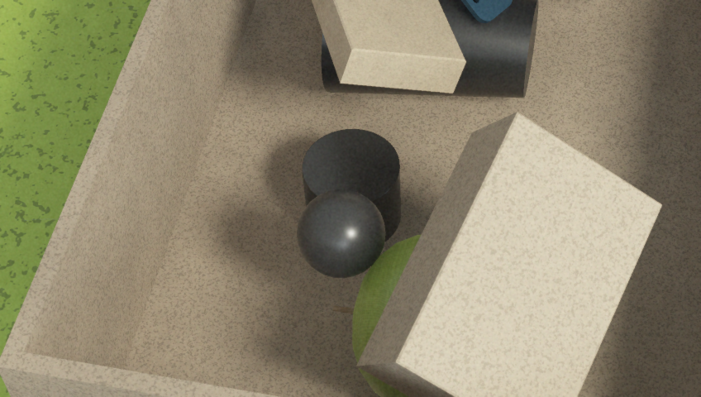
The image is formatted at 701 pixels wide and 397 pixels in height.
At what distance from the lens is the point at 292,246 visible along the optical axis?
72.0 centimetres

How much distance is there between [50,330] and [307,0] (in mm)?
316

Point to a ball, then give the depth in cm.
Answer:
[340, 233], 61.7 cm

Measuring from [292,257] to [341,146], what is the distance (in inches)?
2.43

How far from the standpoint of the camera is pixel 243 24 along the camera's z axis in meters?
0.81

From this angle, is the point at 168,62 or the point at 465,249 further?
the point at 168,62

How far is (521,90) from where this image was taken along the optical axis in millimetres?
735

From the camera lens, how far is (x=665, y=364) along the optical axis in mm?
670

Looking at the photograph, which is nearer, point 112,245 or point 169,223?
point 112,245

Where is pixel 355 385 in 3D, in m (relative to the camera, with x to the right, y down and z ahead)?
(0.003, 0.088, 0.670)

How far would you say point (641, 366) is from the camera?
26.36 inches

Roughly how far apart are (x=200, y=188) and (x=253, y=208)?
31mm

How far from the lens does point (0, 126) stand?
2.564ft

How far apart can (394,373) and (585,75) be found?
11.27 inches

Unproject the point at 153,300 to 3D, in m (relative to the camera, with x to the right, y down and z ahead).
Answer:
(-0.098, 0.051, 0.704)

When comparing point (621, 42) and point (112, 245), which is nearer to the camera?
point (112, 245)

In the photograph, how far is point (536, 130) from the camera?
1.873 ft

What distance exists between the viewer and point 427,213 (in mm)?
729
